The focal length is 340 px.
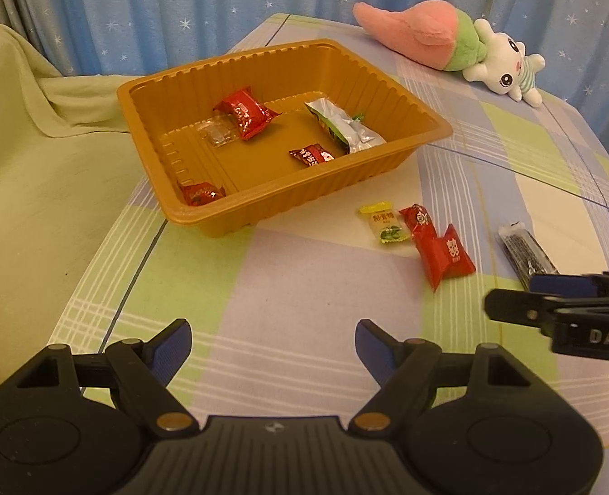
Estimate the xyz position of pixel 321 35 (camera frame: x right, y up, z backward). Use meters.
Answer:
(0.040, 0.404, -0.556)

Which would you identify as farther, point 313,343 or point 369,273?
point 369,273

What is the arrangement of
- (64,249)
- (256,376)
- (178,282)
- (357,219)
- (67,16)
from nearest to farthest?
(256,376) → (178,282) → (357,219) → (64,249) → (67,16)

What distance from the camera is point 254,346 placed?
220 mm

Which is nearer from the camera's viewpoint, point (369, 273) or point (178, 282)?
point (178, 282)

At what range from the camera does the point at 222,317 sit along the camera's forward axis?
0.751 feet

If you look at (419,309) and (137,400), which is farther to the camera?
(419,309)

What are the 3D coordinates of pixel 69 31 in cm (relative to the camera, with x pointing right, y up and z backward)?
(-73.0, 69.7, -71.2)

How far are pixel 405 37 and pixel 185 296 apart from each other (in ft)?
1.778

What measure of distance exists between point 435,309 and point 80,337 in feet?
0.889

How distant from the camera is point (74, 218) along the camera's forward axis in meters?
0.660

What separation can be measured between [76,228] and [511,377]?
0.814m

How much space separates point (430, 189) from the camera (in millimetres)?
331

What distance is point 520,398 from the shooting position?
6.2 centimetres

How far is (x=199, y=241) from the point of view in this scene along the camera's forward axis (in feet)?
0.860

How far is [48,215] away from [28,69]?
523mm

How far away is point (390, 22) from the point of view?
1.613ft

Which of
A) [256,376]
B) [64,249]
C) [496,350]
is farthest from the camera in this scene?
[64,249]

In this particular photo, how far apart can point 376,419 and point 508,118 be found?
0.578m

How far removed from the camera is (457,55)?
0.460 metres

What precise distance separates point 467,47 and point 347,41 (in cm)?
22.4

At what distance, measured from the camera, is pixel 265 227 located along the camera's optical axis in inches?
10.92

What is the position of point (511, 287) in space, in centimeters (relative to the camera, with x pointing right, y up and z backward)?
(19.5, -3.7, -27.3)
